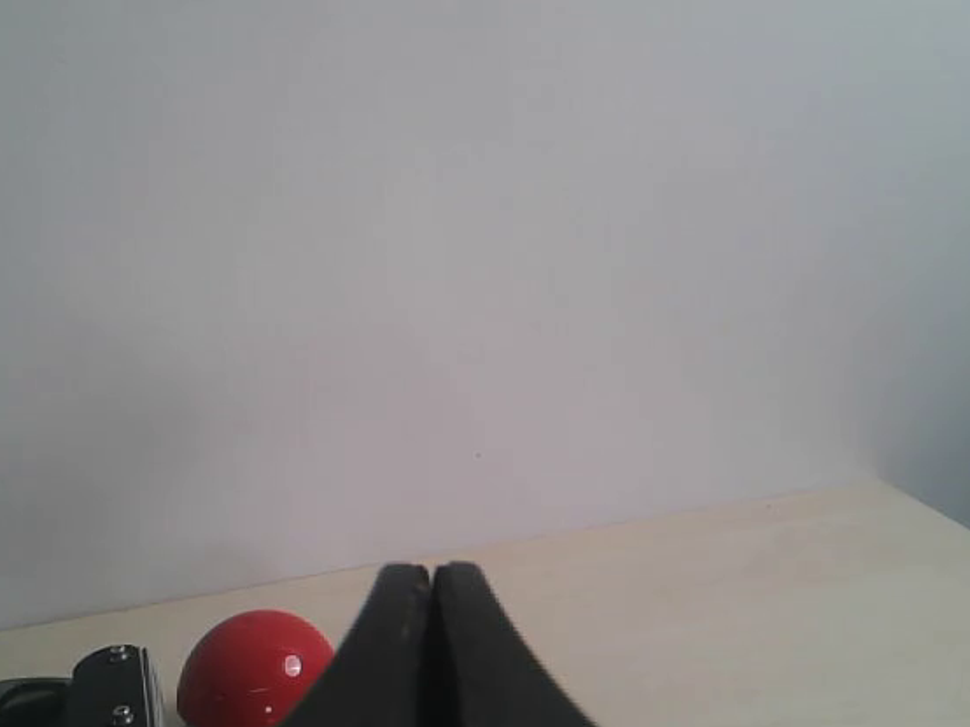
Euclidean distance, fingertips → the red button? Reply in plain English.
Estimated at 38.4 centimeters.
